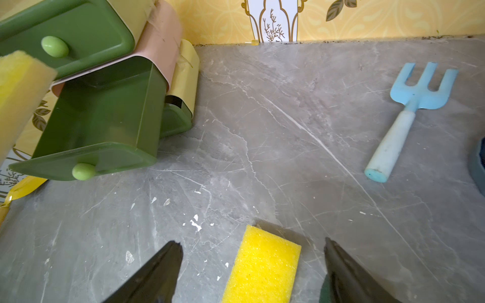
**If I nudge the yellow sponge at [261, 279] closer to the blue garden fork at [416, 97], which way does it travel in the photo, right or left?**
Right.

**Starting a slow downward pan at the top of the picture, which would a viewer see before the other: the yellow sponge at [261, 279] or the blue garden fork at [416, 97]?**
The blue garden fork.

**If the blue garden fork at [416, 97] were pushed a little toward the right edge of the frame, would it get farther from the centre?**
Yes.

**If this image loads line by line from the bottom up, which of the blue garden fork at [416, 97] or the yellow sponge at [261, 279] appears on screen first?**
The yellow sponge.

